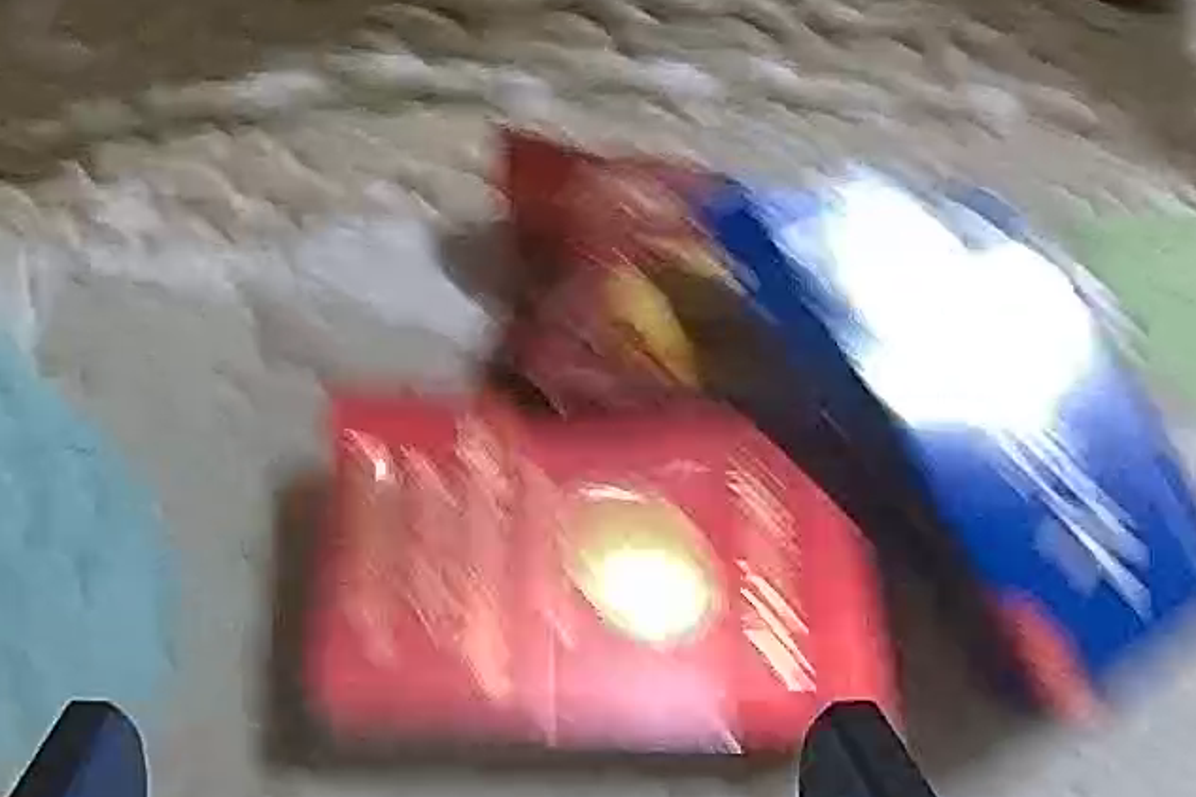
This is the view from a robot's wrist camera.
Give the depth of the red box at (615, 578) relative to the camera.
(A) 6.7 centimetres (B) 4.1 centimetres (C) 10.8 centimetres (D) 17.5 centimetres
(D) 17.5 centimetres
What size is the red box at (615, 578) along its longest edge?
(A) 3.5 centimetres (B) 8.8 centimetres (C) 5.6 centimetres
(B) 8.8 centimetres
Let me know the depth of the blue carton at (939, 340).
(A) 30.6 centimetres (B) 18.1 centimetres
(B) 18.1 centimetres
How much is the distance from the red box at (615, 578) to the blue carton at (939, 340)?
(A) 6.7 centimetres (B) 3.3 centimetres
(A) 6.7 centimetres
